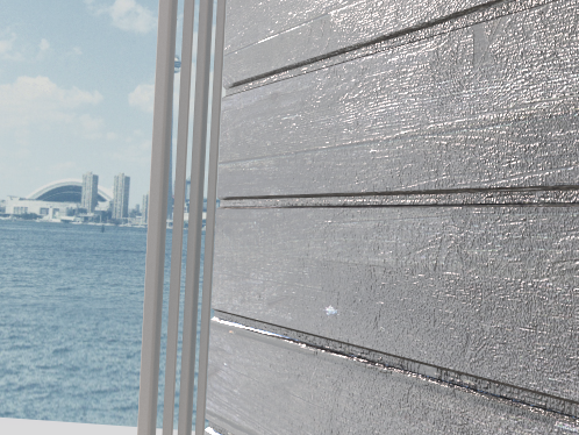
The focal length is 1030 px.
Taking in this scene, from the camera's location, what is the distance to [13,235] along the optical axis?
3142 centimetres

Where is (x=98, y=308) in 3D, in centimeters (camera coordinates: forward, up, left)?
(3108, -275, 577)

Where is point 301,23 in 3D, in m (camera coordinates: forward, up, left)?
(0.98, 0.18, -0.01)

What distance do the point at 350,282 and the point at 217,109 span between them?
843 millimetres

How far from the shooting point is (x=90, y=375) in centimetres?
3107

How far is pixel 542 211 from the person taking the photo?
634 millimetres

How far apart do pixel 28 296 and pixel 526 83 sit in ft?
104

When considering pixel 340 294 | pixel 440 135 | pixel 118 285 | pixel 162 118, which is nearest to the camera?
pixel 440 135

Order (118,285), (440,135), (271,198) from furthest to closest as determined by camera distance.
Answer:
(118,285) > (271,198) > (440,135)

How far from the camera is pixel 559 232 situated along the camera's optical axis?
62 cm

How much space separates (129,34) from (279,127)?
3099 centimetres

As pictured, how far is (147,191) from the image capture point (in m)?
31.0

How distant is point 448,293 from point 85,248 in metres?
31.1

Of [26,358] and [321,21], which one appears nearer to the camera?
[321,21]

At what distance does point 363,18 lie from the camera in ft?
2.84

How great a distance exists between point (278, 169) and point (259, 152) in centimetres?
5

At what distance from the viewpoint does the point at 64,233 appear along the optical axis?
31248 millimetres

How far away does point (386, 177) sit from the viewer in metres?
0.82

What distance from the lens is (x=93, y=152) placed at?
31.2m

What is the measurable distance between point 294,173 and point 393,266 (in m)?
0.21

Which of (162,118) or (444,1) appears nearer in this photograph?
(444,1)

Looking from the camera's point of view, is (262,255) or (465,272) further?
(262,255)

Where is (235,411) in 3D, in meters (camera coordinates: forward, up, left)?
(1.09, -0.20, 0.06)
